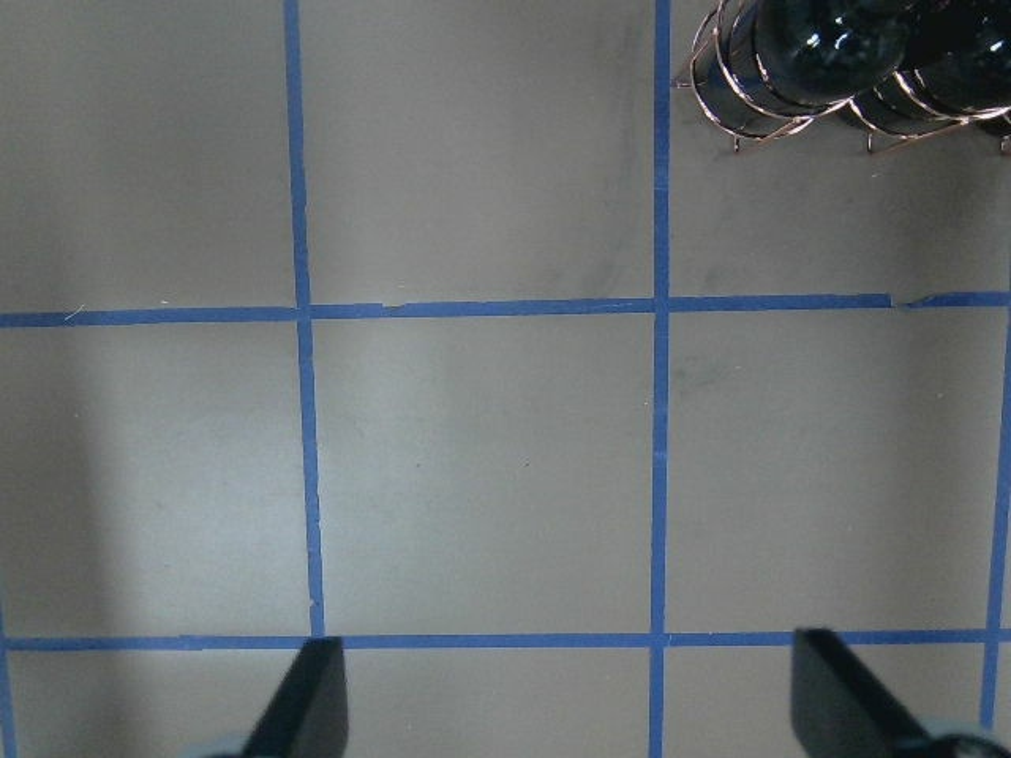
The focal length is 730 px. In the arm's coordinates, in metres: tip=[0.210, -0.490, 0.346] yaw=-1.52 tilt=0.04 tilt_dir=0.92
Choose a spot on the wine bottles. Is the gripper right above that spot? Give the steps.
Wine bottles: at (830, 40)
Spot straight below the gripper: (544, 429)
Gap right in the image ≈ 0.122 m
Gap up in the image ≈ 0.190 m
Image right, in the arm's axes = (cos(yaw), sin(yaw)) = (cos(-1.52), sin(-1.52)) = (0.051, -0.999)
Image up, in the arm's axes = (-sin(yaw), cos(yaw)) = (0.999, 0.051)
Move = gap right * image right + gap up * image up = 0.122 * (0.051, -0.999) + 0.190 * (0.999, 0.051) = (0.196, -0.112) m
Target = tip + move = (0.210, -0.490) + (0.196, -0.112) = (0.406, -0.602) m
Length of the move = sqrt(0.196^2 + (-0.112)^2) = 0.226 m
Lined up (within 0.02 m)? 0.226 >= 0.02, so no
